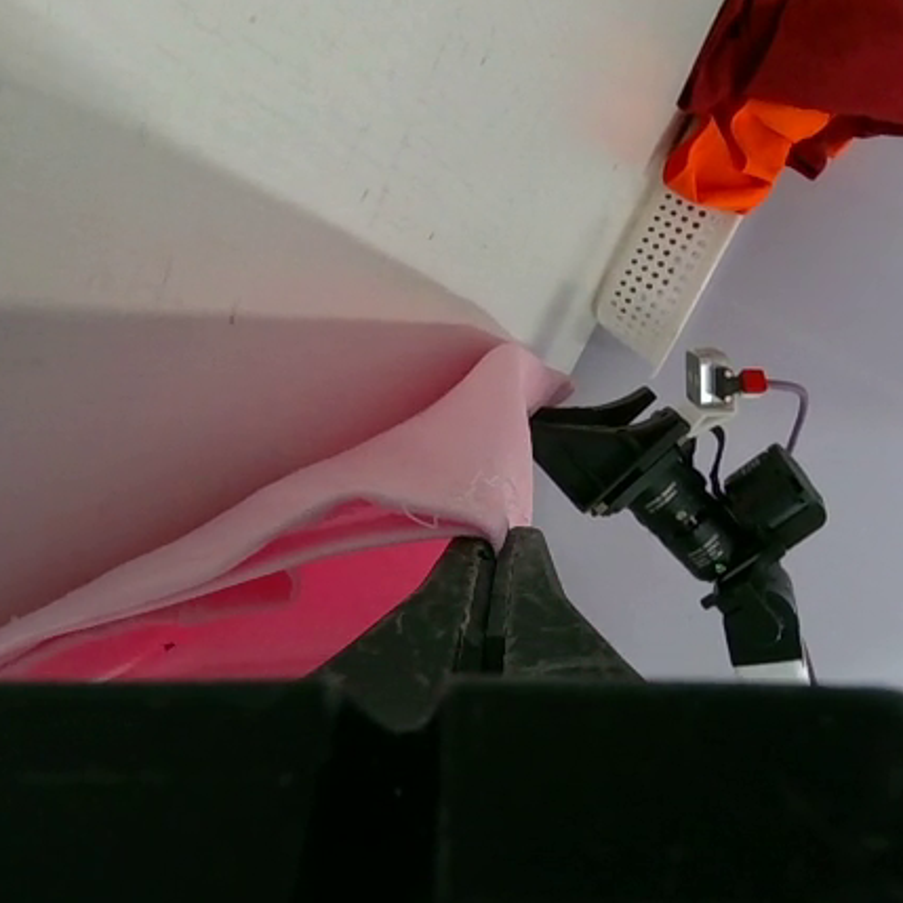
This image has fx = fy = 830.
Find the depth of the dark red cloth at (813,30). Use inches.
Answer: 25.8 inches
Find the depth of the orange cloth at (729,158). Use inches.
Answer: 27.6 inches
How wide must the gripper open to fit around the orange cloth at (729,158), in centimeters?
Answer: 10.5 centimeters
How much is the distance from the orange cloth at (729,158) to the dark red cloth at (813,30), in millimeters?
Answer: 114 millimeters
